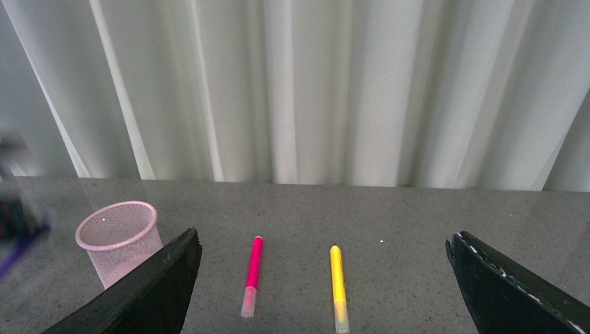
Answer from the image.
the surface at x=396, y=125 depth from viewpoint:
0.579 meters
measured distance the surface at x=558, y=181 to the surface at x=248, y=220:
0.627 meters
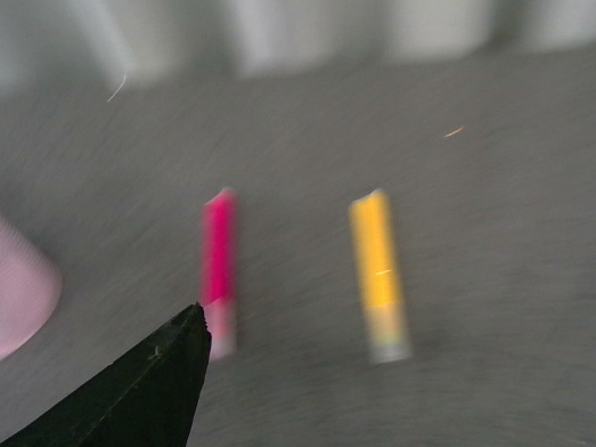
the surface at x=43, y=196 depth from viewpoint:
0.427 meters
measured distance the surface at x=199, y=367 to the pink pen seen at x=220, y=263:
0.258 meters
